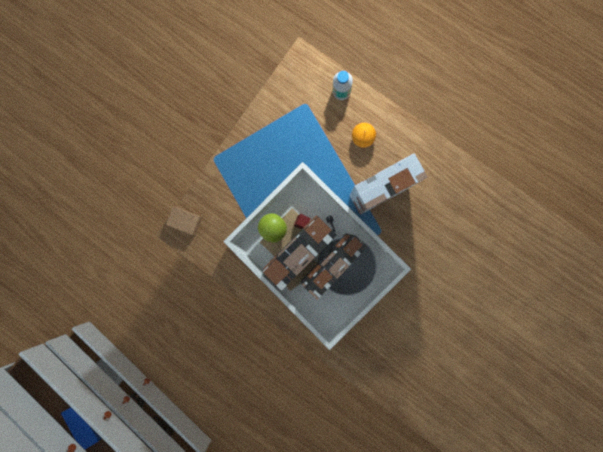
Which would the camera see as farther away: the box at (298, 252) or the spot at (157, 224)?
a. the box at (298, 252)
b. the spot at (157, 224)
b

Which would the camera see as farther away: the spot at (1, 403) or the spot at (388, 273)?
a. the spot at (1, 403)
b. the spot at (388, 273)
a

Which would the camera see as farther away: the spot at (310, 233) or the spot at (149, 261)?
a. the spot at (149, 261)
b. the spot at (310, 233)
a

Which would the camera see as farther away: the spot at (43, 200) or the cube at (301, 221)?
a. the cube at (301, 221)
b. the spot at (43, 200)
b

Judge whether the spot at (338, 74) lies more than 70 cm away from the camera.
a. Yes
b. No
a

